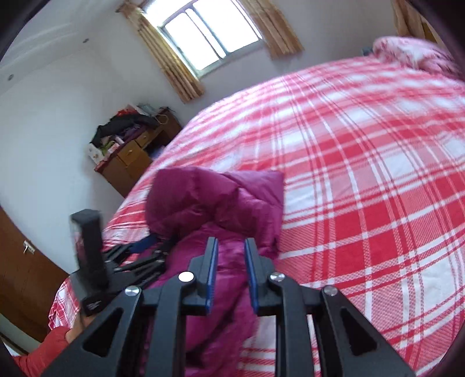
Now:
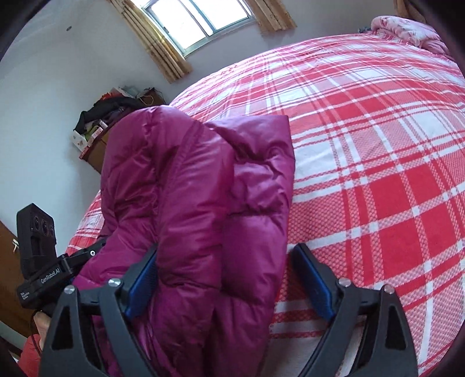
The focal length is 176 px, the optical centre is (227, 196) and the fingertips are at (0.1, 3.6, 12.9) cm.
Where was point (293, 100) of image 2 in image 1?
[292, 144]
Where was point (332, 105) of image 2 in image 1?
[321, 151]
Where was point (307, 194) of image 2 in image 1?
[292, 223]
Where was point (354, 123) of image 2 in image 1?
[335, 169]
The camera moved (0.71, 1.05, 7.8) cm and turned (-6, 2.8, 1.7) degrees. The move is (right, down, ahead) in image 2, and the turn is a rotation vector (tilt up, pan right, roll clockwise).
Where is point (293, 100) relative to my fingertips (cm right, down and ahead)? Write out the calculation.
In image 1: (292, 144)
Lens distortion: too large to triangulate
Estimated depth ≈ 21.8 cm
Right of the camera ≈ 9.7 cm
Down from the camera ≈ -14.2 cm
From the fingertips = (right, down, depth) − fingertips = (9.7, -14.2, 21.8) − (0.1, 3.6, 12.9) = (9.6, -17.8, 8.9) cm
Between the fingers? no
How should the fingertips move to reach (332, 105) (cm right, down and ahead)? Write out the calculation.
In image 1: (321, 151)
Lens distortion: too large to triangulate
Estimated depth ≈ 16.7 cm
Right of the camera ≈ 12.9 cm
Down from the camera ≈ -11.3 cm
From the fingertips = (right, down, depth) − fingertips = (12.9, -11.3, 16.7) − (0.1, 3.6, 12.9) = (12.8, -14.9, 3.8) cm
Between the fingers? no
